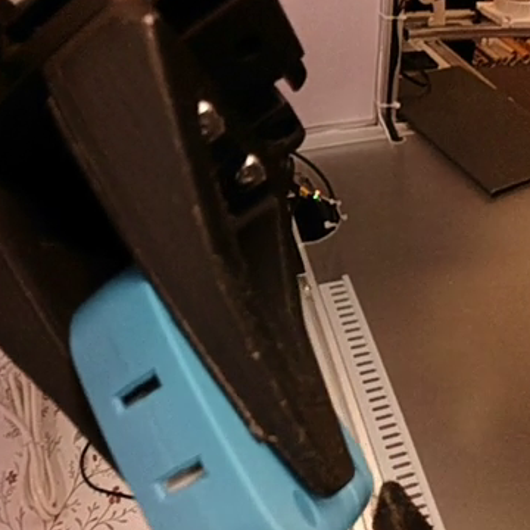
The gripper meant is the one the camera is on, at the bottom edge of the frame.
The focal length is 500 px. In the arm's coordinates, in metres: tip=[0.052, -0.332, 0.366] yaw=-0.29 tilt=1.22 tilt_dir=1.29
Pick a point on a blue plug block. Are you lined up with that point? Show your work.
Blue plug block: at (234, 523)
Where the gripper would land, going straight down: (293, 506)
Offset right in the picture ≈ -0.006 m
Offset up in the picture ≈ -0.014 m
Picture right, in the arm's axes = (cos(yaw), sin(yaw)) = (cos(-0.29), sin(-0.29)) = (0.958, -0.286)
Picture up, in the arm's axes = (-sin(yaw), cos(yaw)) = (0.286, 0.958)
Move = offset right × picture right + offset up × picture up = -0.006 × (0.958, -0.286) + (-0.014) × (0.286, 0.958) = (-0.010, -0.012) m
New position = tip + move = (0.052, -0.332) + (-0.010, -0.012) = (0.042, -0.344) m
Distance to move = √((-0.010)² + (-0.012)²) = 0.016 m
Lined up (within 0.02 m)? 0.016 < 0.02, so yes
